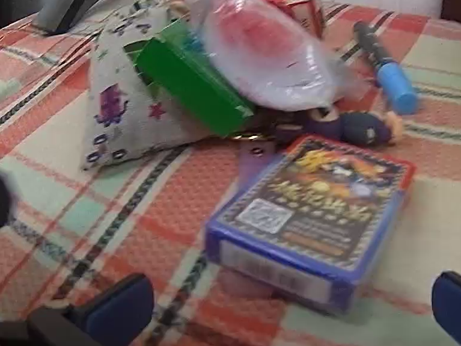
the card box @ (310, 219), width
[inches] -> 2.4 inches or so.
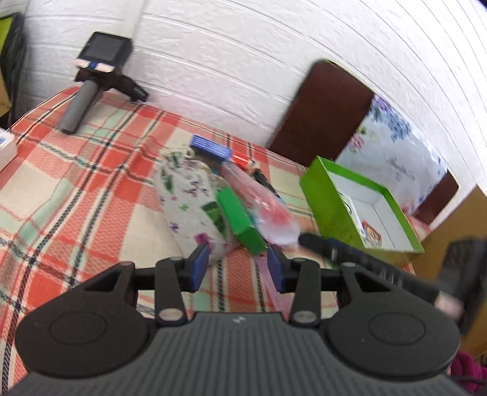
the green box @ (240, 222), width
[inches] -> 0.8 inches or so.
